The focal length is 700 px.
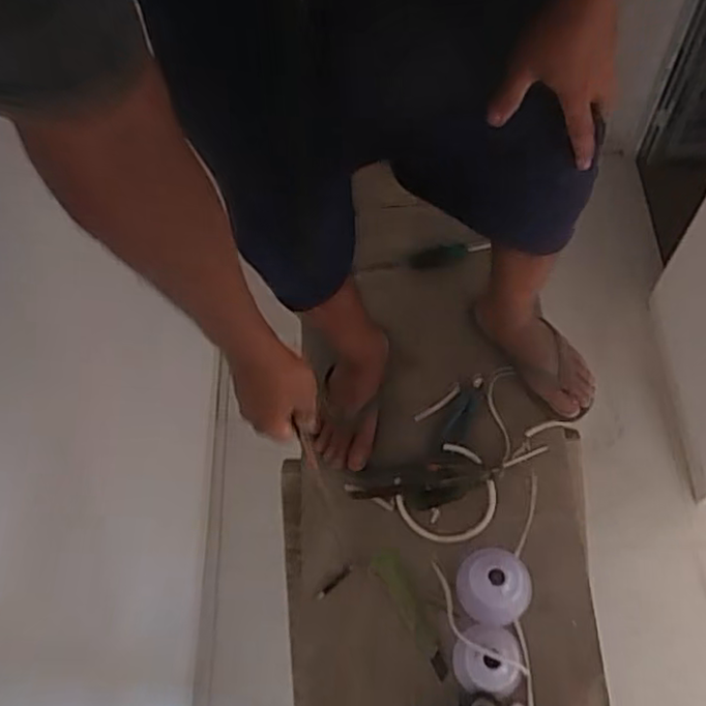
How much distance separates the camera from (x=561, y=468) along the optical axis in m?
1.012

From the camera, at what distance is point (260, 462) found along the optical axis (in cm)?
240.1

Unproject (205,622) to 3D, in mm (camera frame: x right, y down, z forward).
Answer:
(-444, 813, 2104)

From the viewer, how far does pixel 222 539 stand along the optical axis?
2242 mm

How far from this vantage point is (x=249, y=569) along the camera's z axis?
89.32 inches

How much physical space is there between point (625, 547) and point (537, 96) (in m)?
1.960

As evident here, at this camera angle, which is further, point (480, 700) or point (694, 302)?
point (694, 302)

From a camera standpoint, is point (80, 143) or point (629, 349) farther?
point (629, 349)

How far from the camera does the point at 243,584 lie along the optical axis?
7.330 ft

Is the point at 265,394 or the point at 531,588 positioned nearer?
the point at 265,394

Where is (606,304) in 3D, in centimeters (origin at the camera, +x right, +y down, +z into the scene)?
(94.8, -18.0, 258.6)

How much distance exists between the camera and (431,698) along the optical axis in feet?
2.947

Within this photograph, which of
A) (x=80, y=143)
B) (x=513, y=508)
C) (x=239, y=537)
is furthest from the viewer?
(x=239, y=537)

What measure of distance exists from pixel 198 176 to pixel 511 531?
28.18 inches

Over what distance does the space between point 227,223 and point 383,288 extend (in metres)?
0.715

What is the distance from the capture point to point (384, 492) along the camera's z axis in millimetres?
1020

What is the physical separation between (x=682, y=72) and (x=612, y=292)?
2.667 feet

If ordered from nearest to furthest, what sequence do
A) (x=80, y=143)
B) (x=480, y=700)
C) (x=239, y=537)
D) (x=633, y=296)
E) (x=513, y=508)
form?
(x=80, y=143)
(x=480, y=700)
(x=513, y=508)
(x=239, y=537)
(x=633, y=296)

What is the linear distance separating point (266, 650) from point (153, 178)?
6.766 feet

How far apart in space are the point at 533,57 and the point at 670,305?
6.303ft

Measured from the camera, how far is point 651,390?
2.406 m

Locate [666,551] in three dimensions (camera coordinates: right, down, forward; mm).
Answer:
(993, 629, 2180)

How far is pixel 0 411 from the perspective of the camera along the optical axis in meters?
1.186
